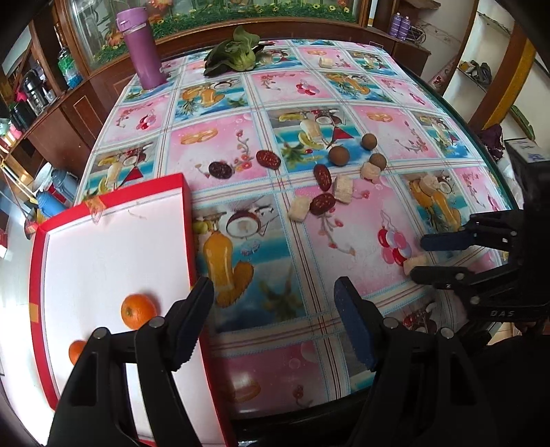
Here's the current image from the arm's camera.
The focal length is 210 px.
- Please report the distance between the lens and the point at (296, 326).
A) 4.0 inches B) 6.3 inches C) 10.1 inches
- B)
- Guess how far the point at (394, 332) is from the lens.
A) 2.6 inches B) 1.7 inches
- A)
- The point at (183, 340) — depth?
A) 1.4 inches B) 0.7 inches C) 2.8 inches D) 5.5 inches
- C)
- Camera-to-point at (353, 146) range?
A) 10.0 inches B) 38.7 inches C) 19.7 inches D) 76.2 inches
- A)
